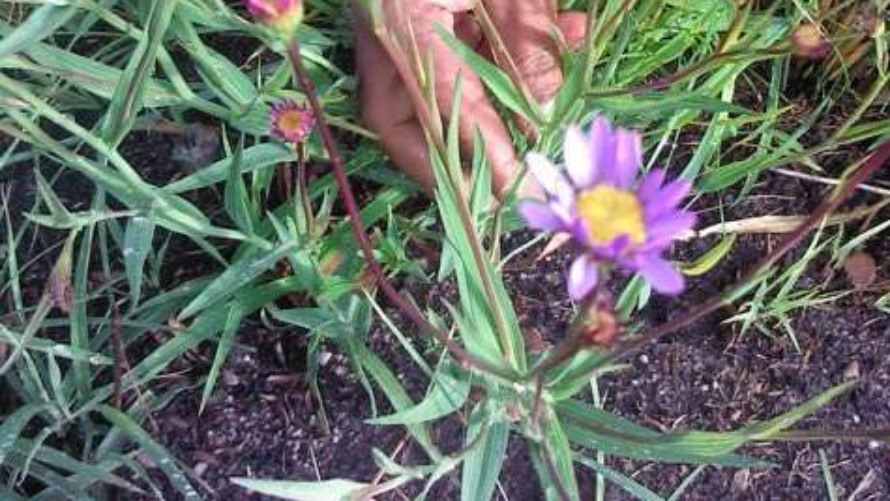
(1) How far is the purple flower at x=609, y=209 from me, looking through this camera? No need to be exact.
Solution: 46 cm, roughly.
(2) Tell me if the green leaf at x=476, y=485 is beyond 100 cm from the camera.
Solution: No
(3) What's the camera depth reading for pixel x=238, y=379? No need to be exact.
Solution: 61 cm from the camera.
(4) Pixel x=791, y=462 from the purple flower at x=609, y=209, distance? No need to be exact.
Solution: Approximately 20 cm.
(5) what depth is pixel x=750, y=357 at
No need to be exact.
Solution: The camera is 64 cm from pixel x=750, y=357.
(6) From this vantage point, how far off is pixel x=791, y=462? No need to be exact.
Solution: About 62 cm.
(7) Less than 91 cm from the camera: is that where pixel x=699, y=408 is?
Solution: Yes
